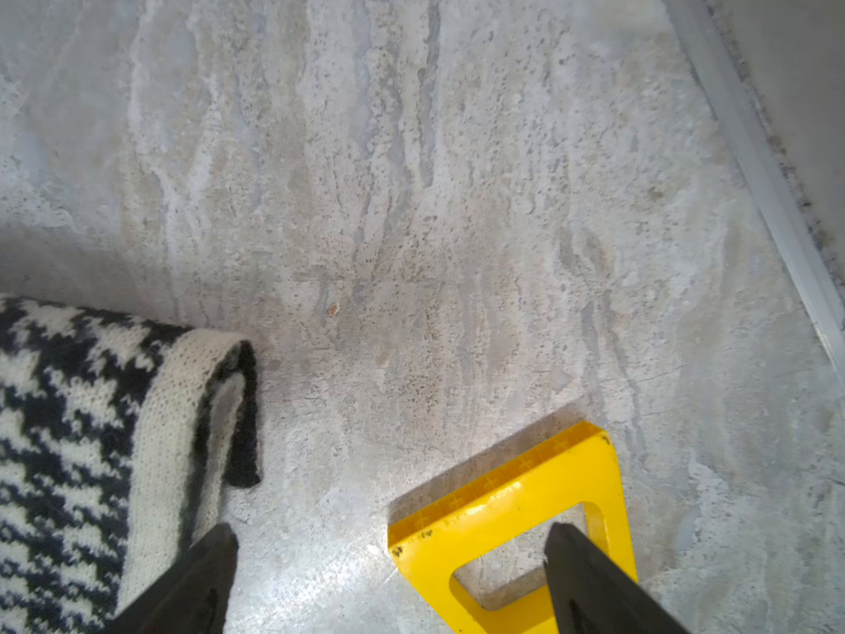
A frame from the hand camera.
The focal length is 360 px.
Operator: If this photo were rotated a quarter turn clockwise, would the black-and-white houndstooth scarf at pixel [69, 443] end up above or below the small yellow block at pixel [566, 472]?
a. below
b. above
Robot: b.
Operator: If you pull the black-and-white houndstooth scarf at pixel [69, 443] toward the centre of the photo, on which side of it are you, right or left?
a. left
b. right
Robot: b.
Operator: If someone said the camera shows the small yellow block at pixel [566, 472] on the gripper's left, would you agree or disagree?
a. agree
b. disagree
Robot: b.
